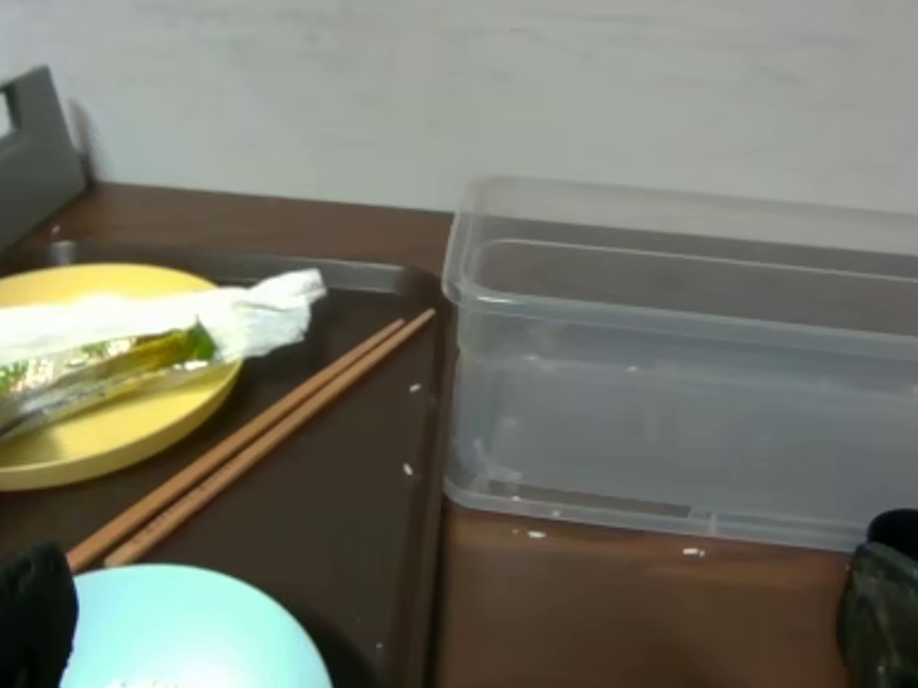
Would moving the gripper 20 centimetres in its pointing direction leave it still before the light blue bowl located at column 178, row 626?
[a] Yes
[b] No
b
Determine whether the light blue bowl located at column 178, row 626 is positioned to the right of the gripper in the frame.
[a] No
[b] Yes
a
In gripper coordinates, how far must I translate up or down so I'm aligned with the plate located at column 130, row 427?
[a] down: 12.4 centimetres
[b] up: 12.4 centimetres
a
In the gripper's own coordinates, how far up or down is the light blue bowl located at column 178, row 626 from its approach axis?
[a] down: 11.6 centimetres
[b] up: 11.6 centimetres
a
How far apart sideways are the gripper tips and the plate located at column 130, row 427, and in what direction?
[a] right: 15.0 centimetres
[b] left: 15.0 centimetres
b
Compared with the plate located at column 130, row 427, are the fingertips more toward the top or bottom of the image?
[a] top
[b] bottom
b
